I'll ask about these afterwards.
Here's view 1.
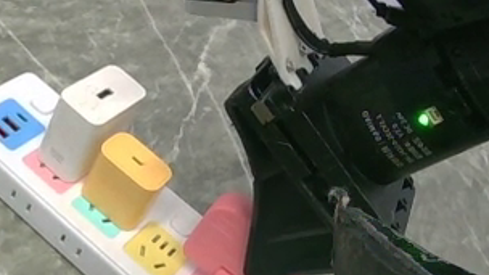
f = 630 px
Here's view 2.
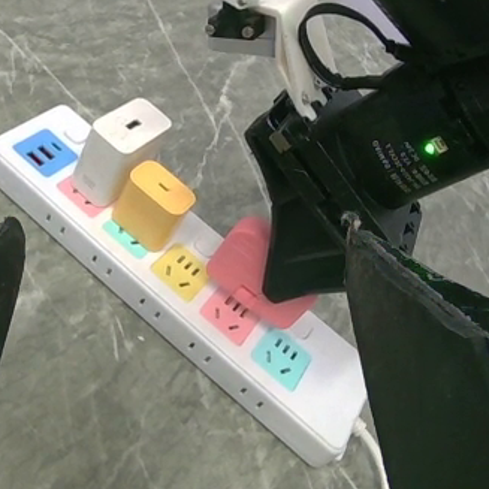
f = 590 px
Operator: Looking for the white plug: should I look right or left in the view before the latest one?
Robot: Left.
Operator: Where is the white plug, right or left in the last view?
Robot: Left.
